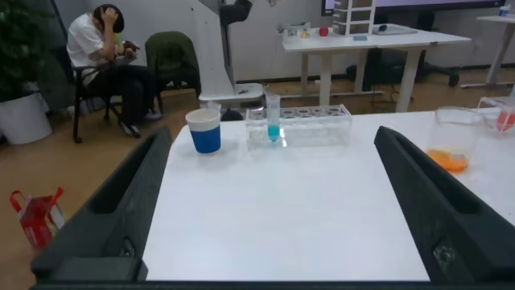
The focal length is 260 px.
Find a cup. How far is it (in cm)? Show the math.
Position in the image: (203, 119)
Edges: (202, 109), (204, 153)
Size in pixels = √((204 − 202)² + (153 − 109)²) = 44 px
Real size ≈ 10.2 cm
Depth = focal length × real size / size in pixels = 260 × 10.2 / 44 = 60.3 cm
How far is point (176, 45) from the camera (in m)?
2.79
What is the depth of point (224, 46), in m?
2.08
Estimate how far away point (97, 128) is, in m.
2.59
